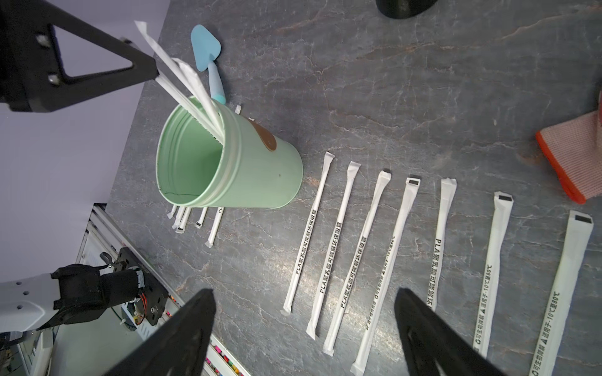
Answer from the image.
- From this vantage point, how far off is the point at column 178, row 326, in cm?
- Approx. 7.2 cm.
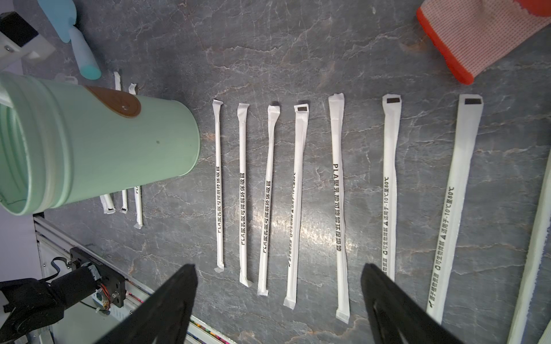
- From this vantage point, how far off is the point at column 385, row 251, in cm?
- Approx. 19.2 cm.
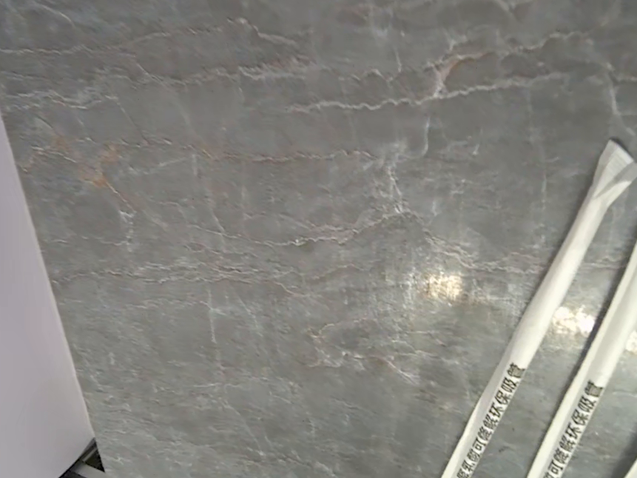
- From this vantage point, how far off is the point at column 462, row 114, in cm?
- Approx. 16.9 cm.
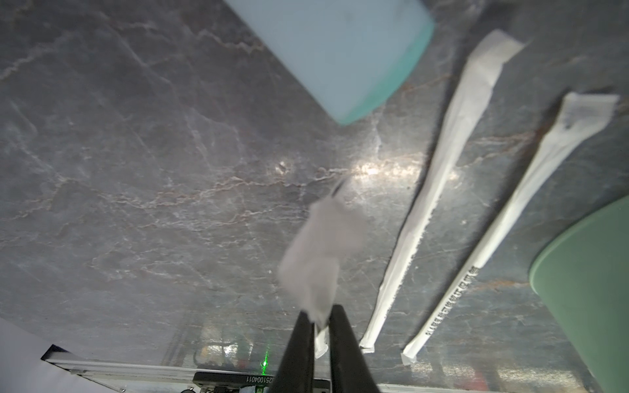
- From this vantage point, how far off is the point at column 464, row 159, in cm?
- Approx. 8.7 cm.
